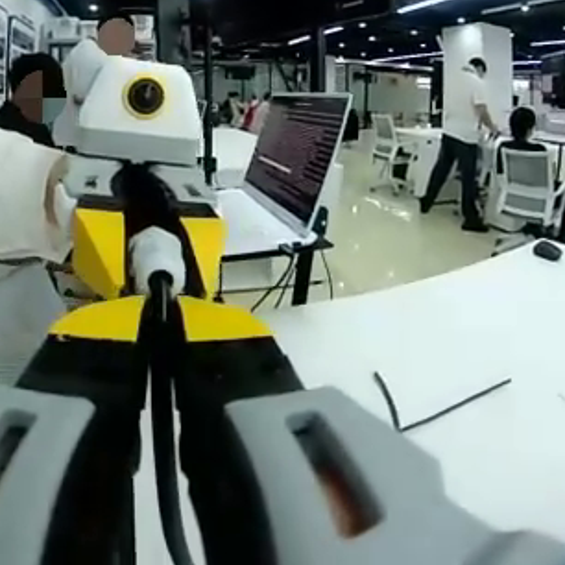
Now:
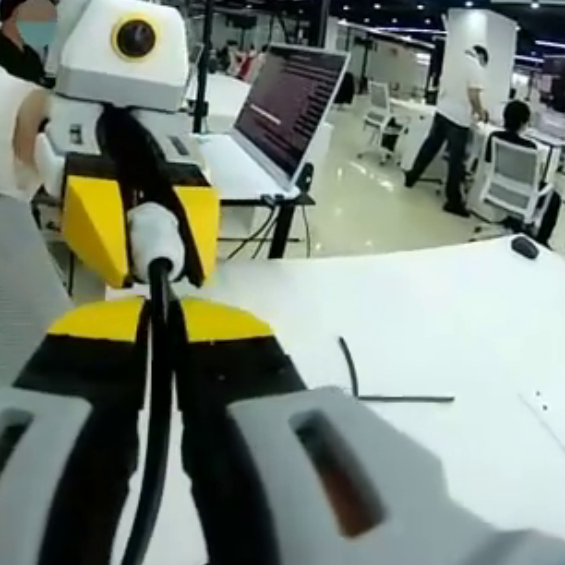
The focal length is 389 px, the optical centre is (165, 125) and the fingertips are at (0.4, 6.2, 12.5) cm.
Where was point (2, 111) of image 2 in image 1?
[32, 178]
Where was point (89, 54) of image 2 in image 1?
[103, 114]
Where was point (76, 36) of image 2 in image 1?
[91, 98]
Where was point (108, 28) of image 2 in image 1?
[119, 89]
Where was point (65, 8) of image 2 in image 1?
[75, 74]
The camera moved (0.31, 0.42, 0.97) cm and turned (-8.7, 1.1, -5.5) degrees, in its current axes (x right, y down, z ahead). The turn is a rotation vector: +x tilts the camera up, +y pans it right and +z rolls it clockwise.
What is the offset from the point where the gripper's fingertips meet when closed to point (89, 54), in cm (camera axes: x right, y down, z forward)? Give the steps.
Match in image 1: (103, 114)
Lens distortion: small
Without the rotation = (103, 114) rotated by (8.7, -1.1, 5.5) degrees = (98, 48)
Shift in x = 98 - 89 = 9 px, too small to triangulate
Depth ≈ 21.9 cm
Right of the camera ≈ -4.4 cm
Down from the camera ≈ -4.1 cm
From the fingertips = (right, down, depth) - fingertips = (-4.4, -4.1, 21.9) - (0.4, 6.2, 12.5) = (-4.8, -10.3, 9.4) cm
Between the fingers? no
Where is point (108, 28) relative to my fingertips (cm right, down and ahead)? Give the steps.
Match in image 1: (119, 89)
Lens distortion: small
Without the rotation = (119, 89) rotated by (8.7, -1.1, 5.5) degrees = (117, 23)
Shift in x = 117 - 108 = 9 px, too small to triangulate
Depth ≈ 21.7 cm
Right of the camera ≈ -3.3 cm
Down from the camera ≈ -5.6 cm
From the fingertips = (right, down, depth) - fingertips = (-3.3, -5.6, 21.7) - (0.4, 6.2, 12.5) = (-3.7, -11.8, 9.2) cm
Between the fingers? no
